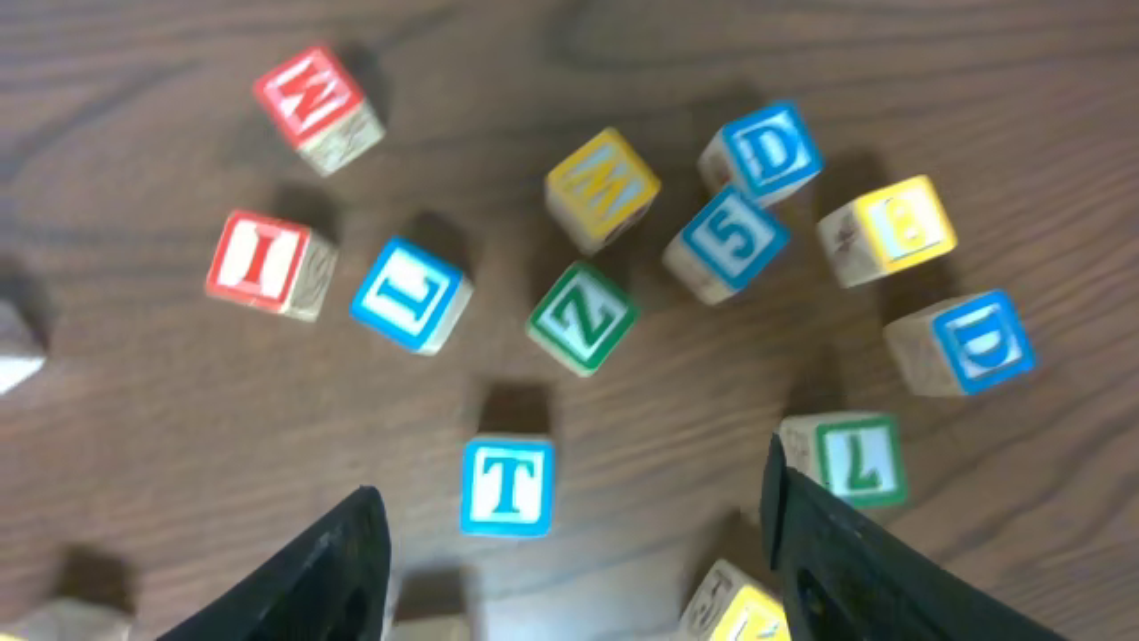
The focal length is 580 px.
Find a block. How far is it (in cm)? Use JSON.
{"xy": [310, 97], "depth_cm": 20.8}
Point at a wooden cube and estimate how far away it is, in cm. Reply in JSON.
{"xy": [887, 232], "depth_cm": 21.1}
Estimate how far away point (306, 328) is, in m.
0.228
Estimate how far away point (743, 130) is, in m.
0.213
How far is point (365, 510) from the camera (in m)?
0.085
